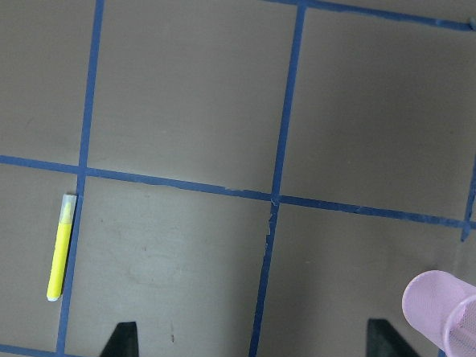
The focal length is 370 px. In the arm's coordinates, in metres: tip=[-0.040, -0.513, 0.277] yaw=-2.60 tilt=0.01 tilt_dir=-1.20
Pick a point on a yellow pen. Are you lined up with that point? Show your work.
Yellow pen: at (69, 200)
Where the gripper would land: (231, 221)
Error right in the image ≈ -0.190 m
Error up in the image ≈ 0.028 m
Image right, in the arm's axes = (cos(yaw), sin(yaw)) = (cos(-2.60), sin(-2.60)) = (-0.857, -0.516)
Image up, in the arm's axes = (-sin(yaw), cos(yaw)) = (0.516, -0.857)
Move = error right × image right + error up × image up = -0.190 × (-0.857, -0.516) + 0.028 × (0.516, -0.857) = (0.177, 0.074) m
Target = tip + move = (-0.040, -0.513) + (0.177, 0.074) = (0.137, -0.439) m
Distance to move = √(0.177² + 0.074²) = 0.192 m
Lined up (within 0.02 m)? 0.192 ≥ 0.02, so no
